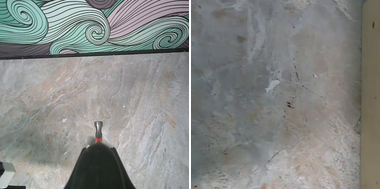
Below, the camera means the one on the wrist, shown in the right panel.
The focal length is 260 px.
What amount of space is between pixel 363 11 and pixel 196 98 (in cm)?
13.3

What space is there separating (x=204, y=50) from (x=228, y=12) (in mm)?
28

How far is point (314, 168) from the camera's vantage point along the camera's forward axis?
0.195 meters

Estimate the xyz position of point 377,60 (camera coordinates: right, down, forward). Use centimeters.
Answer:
(6.4, -2.2, 18.3)

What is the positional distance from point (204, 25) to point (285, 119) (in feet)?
0.237

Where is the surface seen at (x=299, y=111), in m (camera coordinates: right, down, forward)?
(0.011, 0.012, 0.199)

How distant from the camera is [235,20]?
202 millimetres

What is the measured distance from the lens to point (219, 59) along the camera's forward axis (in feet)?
0.646

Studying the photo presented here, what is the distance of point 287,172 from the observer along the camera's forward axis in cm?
19.2

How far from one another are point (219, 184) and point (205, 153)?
21mm

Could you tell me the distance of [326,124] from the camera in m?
0.201

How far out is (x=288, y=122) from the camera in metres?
0.197

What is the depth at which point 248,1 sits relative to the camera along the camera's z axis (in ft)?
0.673

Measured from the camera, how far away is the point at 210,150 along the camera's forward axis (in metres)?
0.187

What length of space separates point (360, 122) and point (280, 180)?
0.245 ft

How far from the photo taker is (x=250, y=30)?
203mm

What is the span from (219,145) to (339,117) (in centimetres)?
8.5

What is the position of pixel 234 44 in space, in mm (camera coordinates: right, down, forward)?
(-30, -28, 200)
